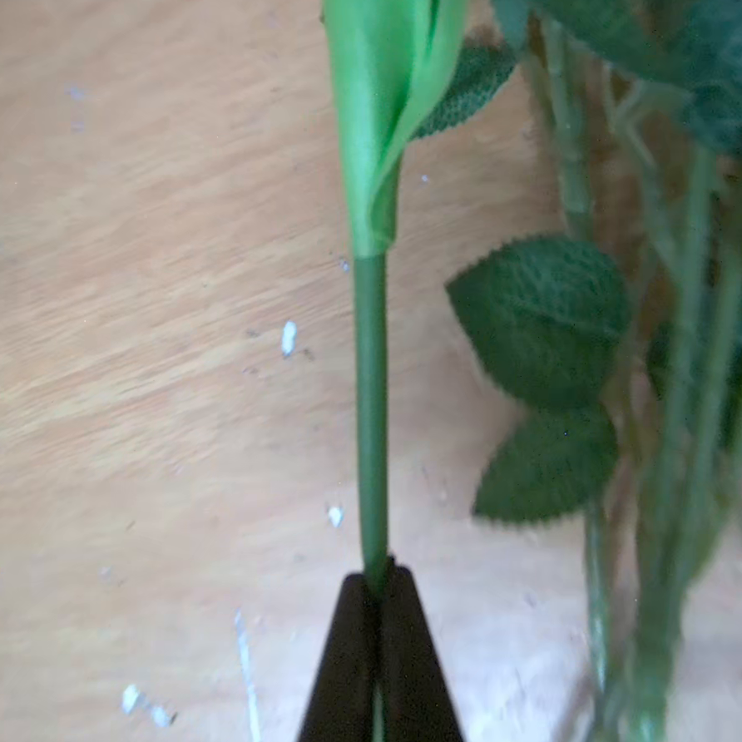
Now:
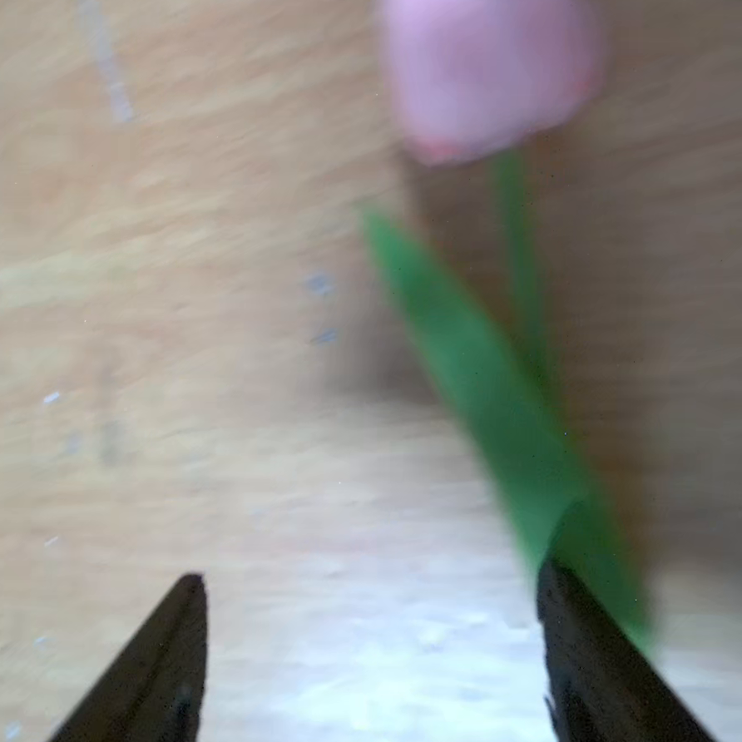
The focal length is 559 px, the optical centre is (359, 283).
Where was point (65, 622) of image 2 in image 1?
out of view
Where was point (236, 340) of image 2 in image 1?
[23, 147]
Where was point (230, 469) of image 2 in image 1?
[22, 244]
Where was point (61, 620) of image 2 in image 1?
out of view
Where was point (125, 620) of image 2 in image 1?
out of view
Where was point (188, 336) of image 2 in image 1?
out of view
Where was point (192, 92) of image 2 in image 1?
out of view
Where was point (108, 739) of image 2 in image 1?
on the gripper
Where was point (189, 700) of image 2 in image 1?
on the gripper
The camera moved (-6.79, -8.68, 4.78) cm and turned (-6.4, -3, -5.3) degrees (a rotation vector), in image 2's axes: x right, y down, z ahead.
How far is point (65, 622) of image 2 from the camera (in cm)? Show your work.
Match in image 1: out of view, so can't triangulate
Depth by eye ≈ 16.4 cm
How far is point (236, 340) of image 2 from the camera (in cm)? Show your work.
Match in image 1: (23, 147)
Lens distortion: small, but non-square pixels can throw off triangulation
Depth by eye ≈ 14.0 cm
